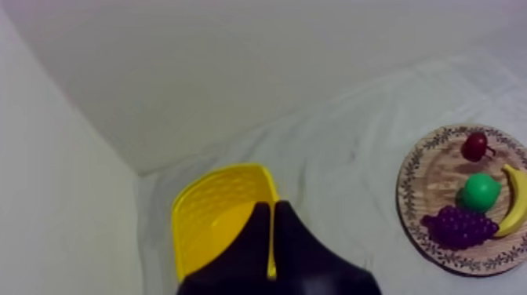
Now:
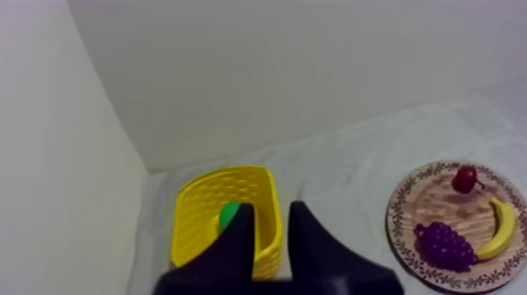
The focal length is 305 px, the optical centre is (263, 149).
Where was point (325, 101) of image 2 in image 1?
[313, 71]
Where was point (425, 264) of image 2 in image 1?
[441, 248]
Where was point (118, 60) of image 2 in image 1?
[79, 69]
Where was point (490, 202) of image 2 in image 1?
[503, 169]
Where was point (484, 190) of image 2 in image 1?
[495, 155]
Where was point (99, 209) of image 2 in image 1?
[96, 238]
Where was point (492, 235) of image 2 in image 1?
[507, 208]
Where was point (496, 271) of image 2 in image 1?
[514, 247]
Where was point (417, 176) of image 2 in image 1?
[424, 147]
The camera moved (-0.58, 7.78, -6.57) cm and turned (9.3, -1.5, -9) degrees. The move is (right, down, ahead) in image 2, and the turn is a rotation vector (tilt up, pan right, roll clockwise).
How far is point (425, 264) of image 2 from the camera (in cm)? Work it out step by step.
Same point in image 1: (441, 248)
Lens distortion: too large to triangulate
Estimated depth ≈ 45.3 cm
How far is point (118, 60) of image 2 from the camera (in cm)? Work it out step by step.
Same point in image 1: (79, 69)
Lens distortion: too large to triangulate
Estimated depth ≈ 64.6 cm
